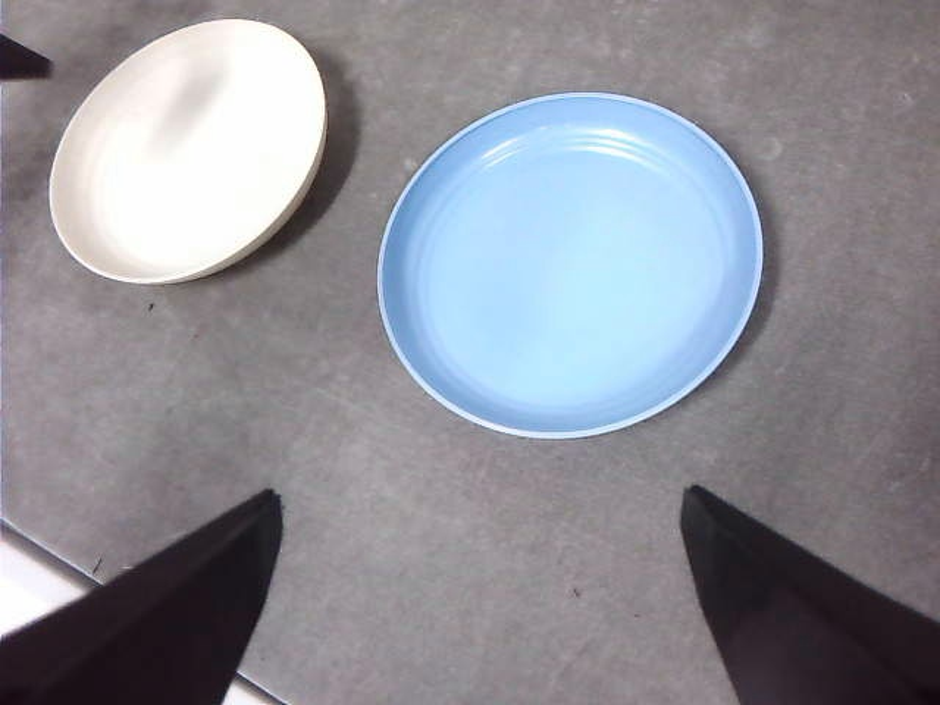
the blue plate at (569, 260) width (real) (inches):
7.8
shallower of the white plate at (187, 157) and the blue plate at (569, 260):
blue plate
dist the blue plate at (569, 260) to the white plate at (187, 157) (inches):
10.7
